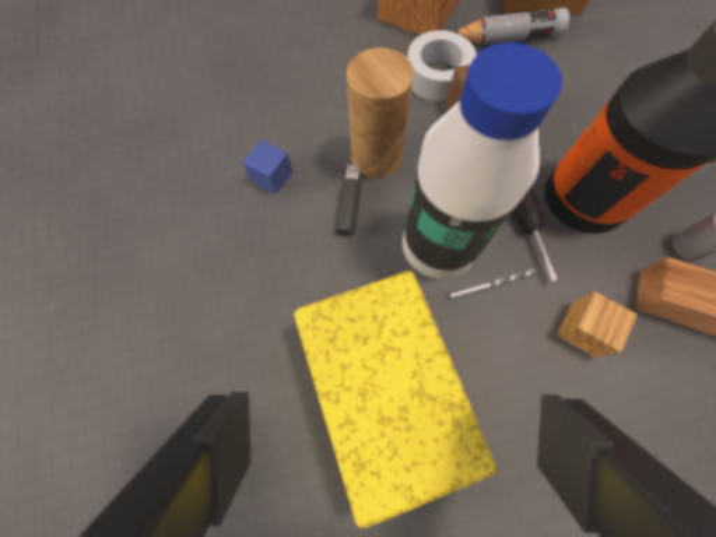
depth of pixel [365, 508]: 16.1 cm
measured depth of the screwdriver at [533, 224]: 23.4 cm
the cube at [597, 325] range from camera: 20.1 cm
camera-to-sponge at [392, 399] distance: 17.6 cm
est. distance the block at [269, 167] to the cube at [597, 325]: 21.4 cm
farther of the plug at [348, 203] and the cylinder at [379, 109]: The plug
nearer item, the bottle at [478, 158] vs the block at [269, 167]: The bottle
